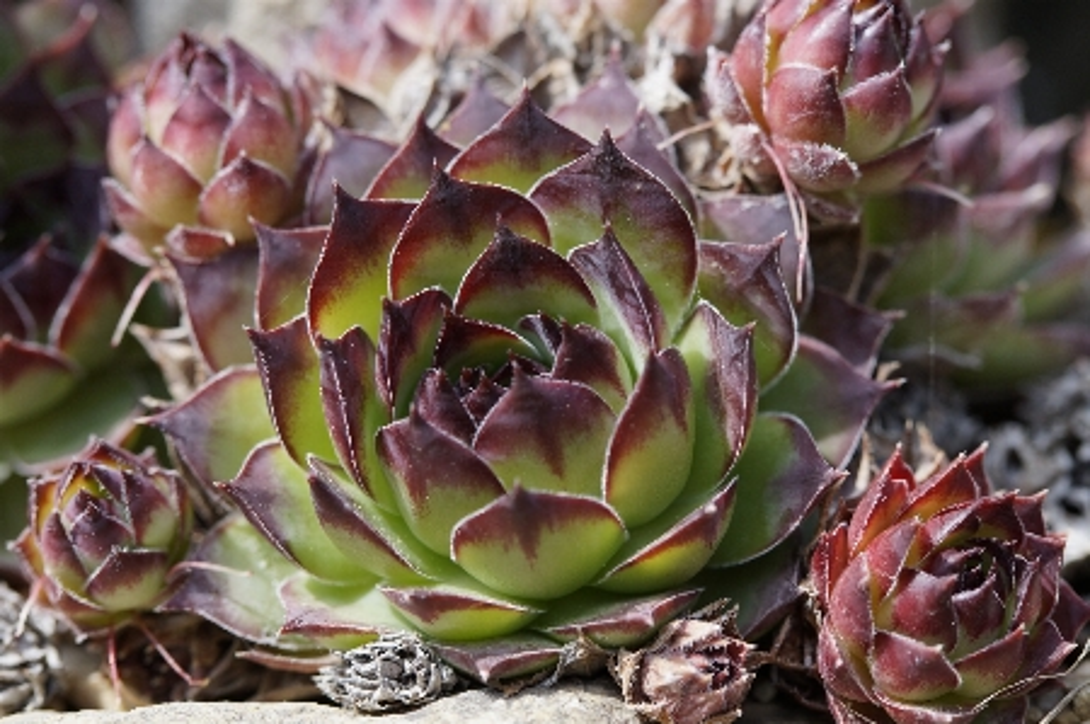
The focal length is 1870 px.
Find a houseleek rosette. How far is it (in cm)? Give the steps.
Location: (502, 408)
Opposite edges: (204, 480), (829, 349)
Size in the image = sqrt((829 - 204)**2 + (480 - 349)**2) = 639 px
Physical size ~ 6.2 cm
Depth = focal length * physical size / size in the image = 1870 * 6.2 / 639 = 18.1 cm
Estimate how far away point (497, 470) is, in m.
0.173
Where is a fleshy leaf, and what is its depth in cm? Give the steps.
Location: (628, 221)
Opposite edges: (560, 168), (693, 282)
Size in the image = sqrt((693 - 560)**2 + (282 - 168)**2) = 175 px
Physical size ~ 1.7 cm
Depth = focal length * physical size / size in the image = 1870 * 1.7 / 175 = 18.2 cm
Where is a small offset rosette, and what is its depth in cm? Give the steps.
Location: (105, 536)
Opposite edges: (69, 621), (141, 456)
Size in the image = sqrt((141 - 69)**2 + (621 - 456)**2) = 180 px
Physical size ~ 1.8 cm
Depth = focal length * physical size / size in the image = 1870 * 1.8 / 180 = 18.7 cm
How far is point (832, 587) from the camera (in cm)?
17.4
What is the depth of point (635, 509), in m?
0.176
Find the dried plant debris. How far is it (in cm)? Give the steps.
Location: (386, 676)
Opposite edges: (316, 681), (451, 669)
Size in the image = sqrt((451 - 316)**2 + (681 - 669)**2) = 136 px
Physical size ~ 1.3 cm
Depth = focal length * physical size / size in the image = 1870 * 1.3 / 136 = 17.9 cm
